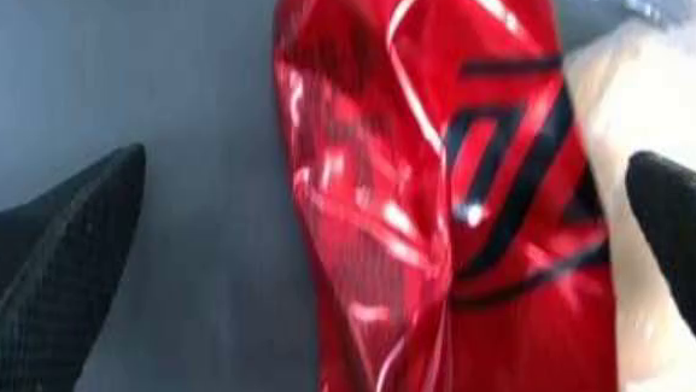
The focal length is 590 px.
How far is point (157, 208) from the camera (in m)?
0.13
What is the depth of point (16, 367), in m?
0.07
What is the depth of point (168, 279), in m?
0.13
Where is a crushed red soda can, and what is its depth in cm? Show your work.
Position in the image: (442, 182)
Opposite edges: (304, 230), (596, 199)
Size in pixels = sqrt((596 - 304)^2 + (230 - 199)^2) = 294 px
Actual size: about 5.8 cm
Distance = focal length * actual size / size in pixels = 590 * 5.8 / 294 = 11.6 cm
